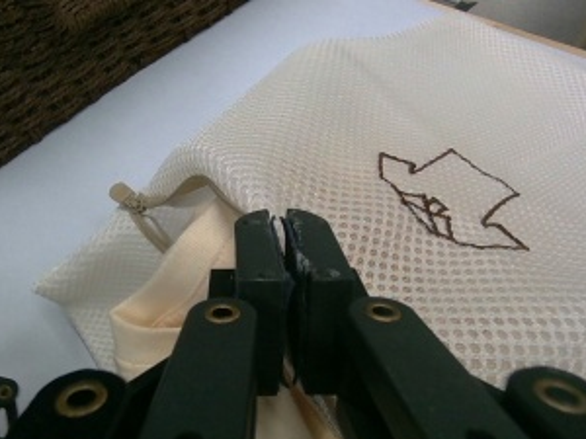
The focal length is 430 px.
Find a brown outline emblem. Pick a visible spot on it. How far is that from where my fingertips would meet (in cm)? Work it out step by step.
Where the fingertips would meet: at (286, 258), depth ≈ 11.2 cm
Brown outline emblem: at (450, 201), depth ≈ 23.7 cm
Forward = object depth - fingertip depth = 23.7 - 11.2 = 12.5 cm
Right of the fingertips ≈ 10.1 cm
Down from the fingertips ≈ -2.4 cm
Distance = √(forward² + right² + down²) = √(12.5² + 10.1² + (-2.4)²) = 16.2 cm
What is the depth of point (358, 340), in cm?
6.9
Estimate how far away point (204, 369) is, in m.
0.060
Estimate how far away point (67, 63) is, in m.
0.304
